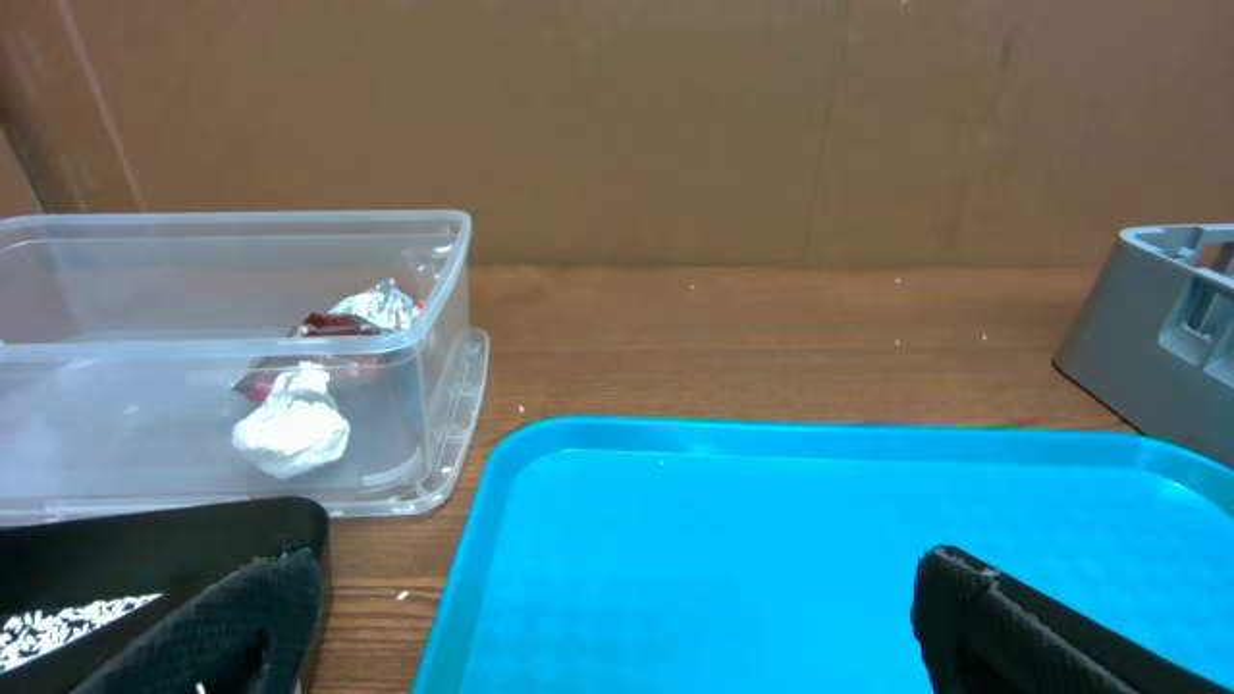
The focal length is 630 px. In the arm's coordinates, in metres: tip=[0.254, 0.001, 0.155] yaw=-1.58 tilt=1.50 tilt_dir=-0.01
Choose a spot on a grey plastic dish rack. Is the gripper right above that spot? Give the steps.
Grey plastic dish rack: at (1146, 353)
Going straight down, the gripper lands: below the picture
Offset right in the picture ≈ 0.337 m
Offset up in the picture ≈ 0.271 m
Picture right, in the arm's axes = (cos(yaw), sin(yaw)) = (cos(-1.58), sin(-1.58)) = (-0.009, -1.000)
Picture up, in the arm's axes = (-sin(yaw), cos(yaw)) = (1.000, -0.009)
Move = offset right · picture right + offset up · picture up = 0.337 · (-0.009, -1.000) + 0.271 · (1.000, -0.009) = (0.268, -0.339) m
New position = tip + move = (0.254, 0.001) + (0.268, -0.339) = (0.522, -0.338) m
Length of the move = √(0.268² + (-0.339)²) = 0.432 m
Lined up (within 0.02 m)? 0.432 ≥ 0.02, so no
